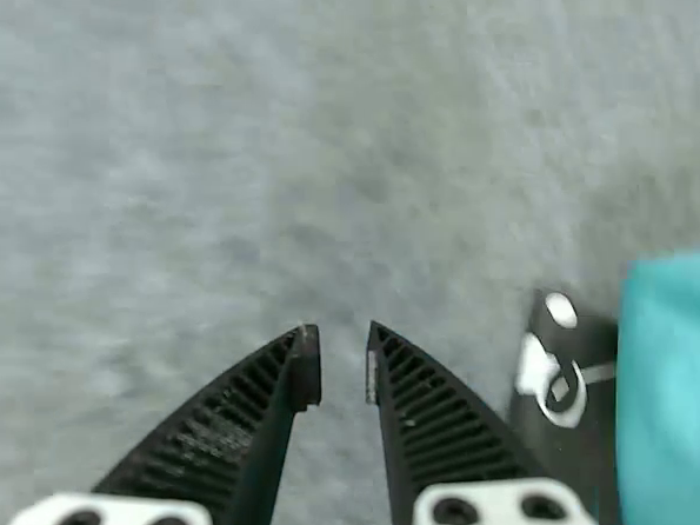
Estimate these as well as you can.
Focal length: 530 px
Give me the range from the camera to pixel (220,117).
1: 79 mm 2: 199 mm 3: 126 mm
2
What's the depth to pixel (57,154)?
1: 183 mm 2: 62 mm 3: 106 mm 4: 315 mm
1
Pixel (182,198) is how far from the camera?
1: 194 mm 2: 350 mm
1
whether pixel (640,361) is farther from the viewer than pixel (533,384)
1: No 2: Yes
1
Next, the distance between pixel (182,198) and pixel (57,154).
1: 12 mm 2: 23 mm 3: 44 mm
3
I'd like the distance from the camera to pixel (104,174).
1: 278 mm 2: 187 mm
2
